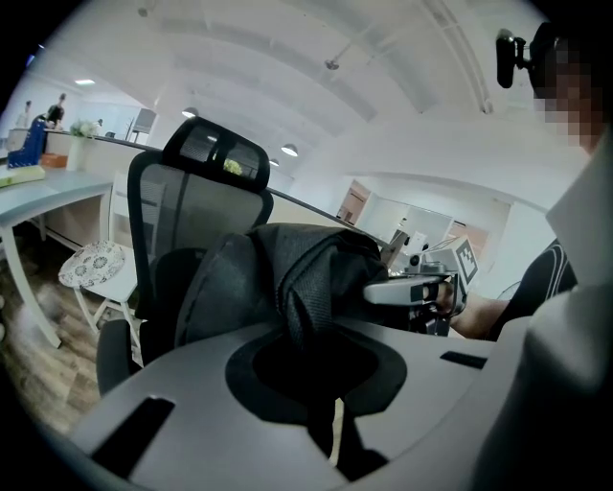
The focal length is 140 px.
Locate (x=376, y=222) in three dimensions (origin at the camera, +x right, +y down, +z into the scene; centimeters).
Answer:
(218.9, -70.4, 426.3)

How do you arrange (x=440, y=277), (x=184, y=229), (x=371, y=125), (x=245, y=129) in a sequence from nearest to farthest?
(x=440, y=277), (x=184, y=229), (x=371, y=125), (x=245, y=129)

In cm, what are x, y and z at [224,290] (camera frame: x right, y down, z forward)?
(-6.0, 3.3, 9.5)

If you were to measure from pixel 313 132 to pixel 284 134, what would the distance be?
3.319 ft

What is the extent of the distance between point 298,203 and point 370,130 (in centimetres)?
332.0

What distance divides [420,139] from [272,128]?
4.199 m

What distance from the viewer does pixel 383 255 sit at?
1874 millimetres

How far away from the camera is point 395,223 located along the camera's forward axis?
3.756m

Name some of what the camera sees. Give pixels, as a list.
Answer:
- black bag [280,276]

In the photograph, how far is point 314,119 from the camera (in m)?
3.227

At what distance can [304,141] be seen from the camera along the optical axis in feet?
13.865

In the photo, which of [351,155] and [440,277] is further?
[351,155]

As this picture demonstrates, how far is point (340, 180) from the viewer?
389.0 centimetres

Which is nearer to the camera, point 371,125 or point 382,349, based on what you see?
point 382,349

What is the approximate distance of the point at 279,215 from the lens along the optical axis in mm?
1029

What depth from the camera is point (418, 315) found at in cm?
16.8

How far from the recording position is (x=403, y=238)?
1854mm

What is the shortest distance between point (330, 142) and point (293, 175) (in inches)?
72.96
